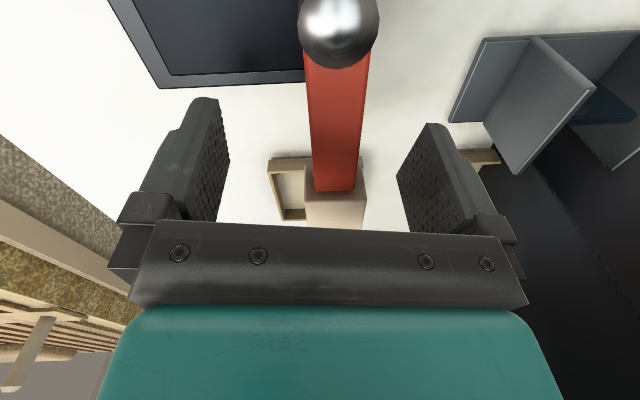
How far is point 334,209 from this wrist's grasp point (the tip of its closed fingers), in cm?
3.7

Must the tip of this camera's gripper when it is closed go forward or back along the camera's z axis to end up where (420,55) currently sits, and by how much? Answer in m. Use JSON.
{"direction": "forward", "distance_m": 0.052}

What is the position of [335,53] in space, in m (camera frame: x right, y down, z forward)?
(0.005, -0.044, 0.078)

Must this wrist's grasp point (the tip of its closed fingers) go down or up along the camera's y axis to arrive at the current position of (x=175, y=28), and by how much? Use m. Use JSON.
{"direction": "up", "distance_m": 0.045}

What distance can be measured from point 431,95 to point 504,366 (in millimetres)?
196

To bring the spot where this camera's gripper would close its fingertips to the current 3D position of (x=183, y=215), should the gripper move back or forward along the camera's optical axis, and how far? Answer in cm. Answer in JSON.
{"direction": "back", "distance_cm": 4.5}

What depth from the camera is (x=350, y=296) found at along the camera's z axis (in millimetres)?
60

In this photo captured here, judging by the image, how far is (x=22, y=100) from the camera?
0.654 feet

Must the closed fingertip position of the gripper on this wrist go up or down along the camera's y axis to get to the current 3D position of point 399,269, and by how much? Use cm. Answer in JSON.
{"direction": "down", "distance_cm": 4.6}

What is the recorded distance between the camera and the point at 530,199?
20.6 centimetres

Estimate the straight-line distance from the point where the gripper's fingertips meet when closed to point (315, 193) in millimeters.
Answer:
28

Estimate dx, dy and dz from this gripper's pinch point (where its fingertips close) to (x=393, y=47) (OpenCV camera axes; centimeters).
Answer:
(4.9, -7.5, 4.7)

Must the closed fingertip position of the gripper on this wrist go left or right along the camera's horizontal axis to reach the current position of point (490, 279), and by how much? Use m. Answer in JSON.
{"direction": "right", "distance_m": 0.044}

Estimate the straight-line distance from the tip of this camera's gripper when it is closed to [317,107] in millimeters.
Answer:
30

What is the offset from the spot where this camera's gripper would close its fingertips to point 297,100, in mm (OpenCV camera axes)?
(-19, -51, 77)

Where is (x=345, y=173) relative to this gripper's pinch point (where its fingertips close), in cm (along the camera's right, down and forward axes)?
(1.2, 1.5, 0.2)

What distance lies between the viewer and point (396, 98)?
207 millimetres

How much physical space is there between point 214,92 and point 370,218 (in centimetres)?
24.0

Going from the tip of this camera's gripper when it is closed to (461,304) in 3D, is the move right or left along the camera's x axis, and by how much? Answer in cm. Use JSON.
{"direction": "right", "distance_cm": 3.4}

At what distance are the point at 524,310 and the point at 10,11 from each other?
412 millimetres
